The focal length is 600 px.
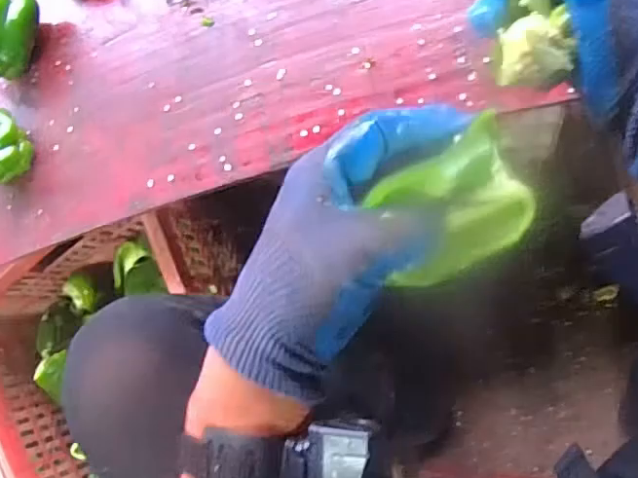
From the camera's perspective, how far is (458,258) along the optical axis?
0.294 m

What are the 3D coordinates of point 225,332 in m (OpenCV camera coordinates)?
(-0.045, 0.043, 0.278)

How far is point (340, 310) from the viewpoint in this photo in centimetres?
26.6

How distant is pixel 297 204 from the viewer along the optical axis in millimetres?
279

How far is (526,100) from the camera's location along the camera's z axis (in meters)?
0.402

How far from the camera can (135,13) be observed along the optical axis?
534 mm

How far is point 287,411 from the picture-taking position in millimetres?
284

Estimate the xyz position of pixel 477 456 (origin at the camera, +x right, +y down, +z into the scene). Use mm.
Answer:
(199, 287, 729)

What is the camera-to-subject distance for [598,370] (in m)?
0.686

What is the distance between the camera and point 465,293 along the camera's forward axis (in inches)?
29.45

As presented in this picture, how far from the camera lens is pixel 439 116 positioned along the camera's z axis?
0.968 ft

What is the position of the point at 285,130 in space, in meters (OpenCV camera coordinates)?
(-0.028, -0.085, 0.469)
